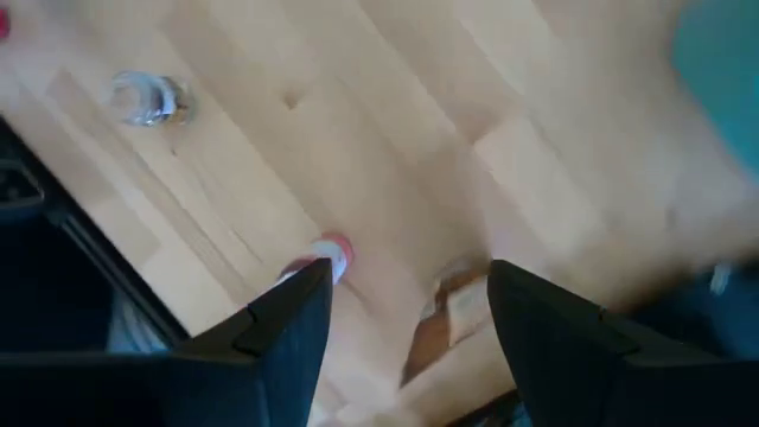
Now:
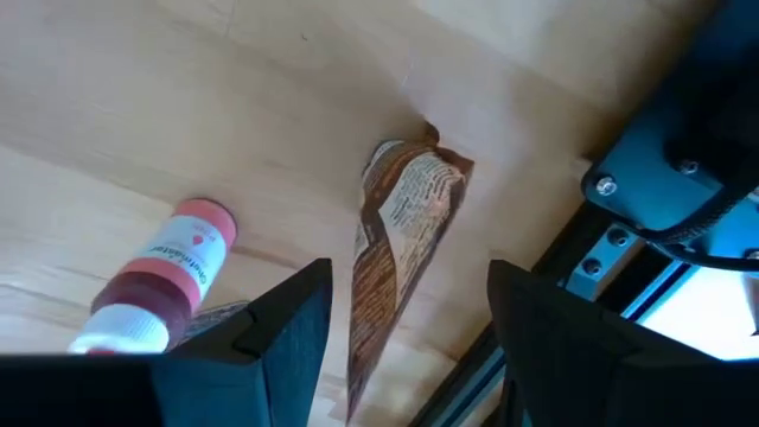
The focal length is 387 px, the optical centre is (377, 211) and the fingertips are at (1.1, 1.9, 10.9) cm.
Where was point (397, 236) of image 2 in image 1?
[456, 316]
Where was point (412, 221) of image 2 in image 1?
[469, 311]
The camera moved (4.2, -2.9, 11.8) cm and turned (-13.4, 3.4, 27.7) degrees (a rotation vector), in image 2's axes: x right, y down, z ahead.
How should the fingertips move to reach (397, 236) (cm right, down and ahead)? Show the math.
Match in image 1: (456, 316)
Lens distortion: small
Without the rotation = (456, 316) rotated by (13.4, -3.4, -27.7) degrees = (449, 185)
Disparity in x = 449 - 397 = 52 px
Pixels from centre = 449 - 377 = 72 px
Depth = (focal length * move right - pixels from centre * move ahead) / disparity = (387 * 4.2 - 72 * 11.8) / 52 = (1625.4 - 849.6) / 52 = 775.8 / 52 = 14.9 cm
Right of the camera = (x - centre x) * depth / focal length = (397 - 377) * 14.9 / 387 = 0.8 cm
Down from the camera = (y - centre y) * depth / focal length = (236 - 211) * 14.9 / 387 = 1.0 cm
Offset = (right, down, depth) - fingertips = (0.8, 1.0, 14.9) - (1.1, 1.9, 10.9) = (-0.3, -0.9, 4.0) cm
Between the fingers? no
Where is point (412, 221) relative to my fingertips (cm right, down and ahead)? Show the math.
Match in image 1: (469, 311)
Lens distortion: small
Without the rotation = (469, 311) rotated by (13.4, -3.4, -27.7) degrees = (458, 174)
Disparity in y = 174 - 221 = -47 px
Pixels from centre = 174 - 211 = -37 px
Depth = (focal length * move down - pixels from centre * move ahead) / disparity = (387 * (-2.9) - (-37) * 11.8) / (-47) = (-1122.3 - (-436.6)) / (-47) = -685.7 / (-47) = 14.6 cm
Right of the camera = (x - centre x) * depth / focal length = (412 - 377) * 14.6 / 387 = 1.3 cm
Down from the camera = (y - centre y) * depth / focal length = (221 - 211) * 14.6 / 387 = 0.4 cm
Offset = (right, down, depth) - fingertips = (1.3, 0.4, 14.6) - (1.1, 1.9, 10.9) = (0.2, -1.5, 3.7) cm
Between the fingers? no
